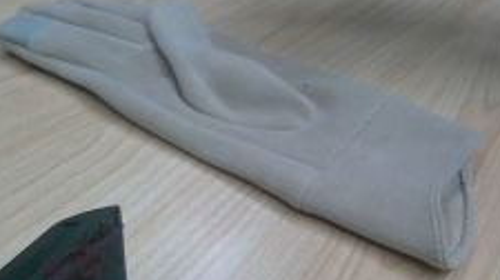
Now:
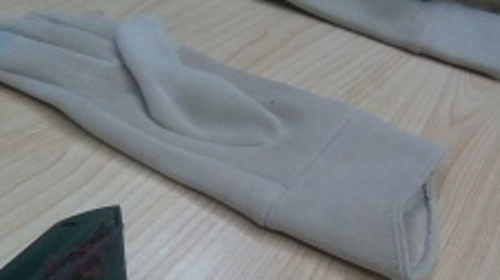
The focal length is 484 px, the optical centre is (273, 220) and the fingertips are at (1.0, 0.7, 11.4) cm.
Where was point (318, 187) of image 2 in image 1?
[353, 171]
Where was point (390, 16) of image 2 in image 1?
out of view
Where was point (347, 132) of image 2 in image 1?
[382, 116]
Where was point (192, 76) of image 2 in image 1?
[224, 59]
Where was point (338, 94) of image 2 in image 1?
[371, 78]
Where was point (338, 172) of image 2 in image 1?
[374, 156]
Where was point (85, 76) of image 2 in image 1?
[119, 60]
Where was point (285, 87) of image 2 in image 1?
[318, 71]
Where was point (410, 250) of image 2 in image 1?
[447, 234]
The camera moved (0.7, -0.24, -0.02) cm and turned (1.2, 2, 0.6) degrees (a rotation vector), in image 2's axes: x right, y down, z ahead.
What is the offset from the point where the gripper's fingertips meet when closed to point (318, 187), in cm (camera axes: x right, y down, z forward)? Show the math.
Same point in image 1: (353, 171)
Lens distortion: small
Without the rotation = (353, 171) rotated by (-1.2, -2, -0.6) degrees = (335, 181)
Parallax in x = 335 - 318 = 17 px
Pixels from centre = 335 - 273 = 62 px
Depth = (focal length × move right - pixels from centre × move ahead) / parallax = (484 × 0.7 - 62 × (-0.02)) / 17 = (338.8 - (-1.24)) / 17 = 340.04 / 17 = 20.0 cm
Right of the camera = (x - centre x) × depth / focal length = (318 - 273) × 20.0 / 484 = 1.9 cm
Down from the camera = (y - centre y) × depth / focal length = (187 - 220) × 20.0 / 484 = -1.4 cm
From the fingertips = (right, down, depth) - fingertips = (1.9, -1.4, 20.0) - (1.0, 0.7, 11.4) = (0.9, -2.1, 8.6) cm
Between the fingers? no
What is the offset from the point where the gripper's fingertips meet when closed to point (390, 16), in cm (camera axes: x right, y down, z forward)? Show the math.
Same point in image 1: out of view, so can't triangulate
Depth by eye ≈ 32.2 cm
Right of the camera = (x - centre x) × depth / focal length = (390 - 273) × 32.2 / 484 = 7.8 cm
Down from the camera = (y - centre y) × depth / focal length = (16 - 220) × 32.2 / 484 = -13.6 cm
From the fingertips = (right, down, depth) - fingertips = (7.8, -13.6, 32.2) - (1.0, 0.7, 11.4) = (6.8, -14.3, 20.8) cm
Between the fingers? no
